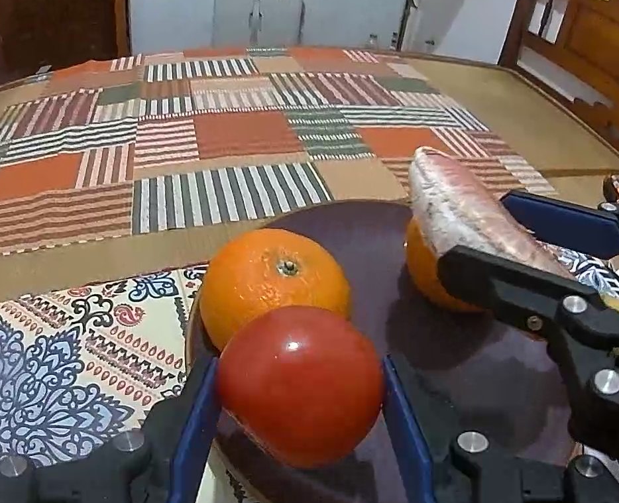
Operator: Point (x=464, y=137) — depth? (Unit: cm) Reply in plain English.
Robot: Point (x=464, y=137) appears at a camera distance of 83.4 centimeters.
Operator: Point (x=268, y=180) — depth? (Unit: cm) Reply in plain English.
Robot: Point (x=268, y=180) appears at a camera distance of 61.6 centimeters.
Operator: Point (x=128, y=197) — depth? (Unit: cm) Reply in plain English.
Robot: Point (x=128, y=197) appears at a camera distance of 55.5 centimeters.
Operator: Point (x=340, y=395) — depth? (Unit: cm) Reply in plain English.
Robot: Point (x=340, y=395) appears at a camera distance of 9.9 centimeters.
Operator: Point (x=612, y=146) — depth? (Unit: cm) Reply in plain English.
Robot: Point (x=612, y=146) appears at a camera distance of 104.9 centimeters.
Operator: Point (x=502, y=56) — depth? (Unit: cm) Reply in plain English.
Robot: Point (x=502, y=56) appears at a camera distance of 144.9 centimeters.
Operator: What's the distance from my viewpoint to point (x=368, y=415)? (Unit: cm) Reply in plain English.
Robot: Measured from the camera, point (x=368, y=415) is 10.3 centimeters away.
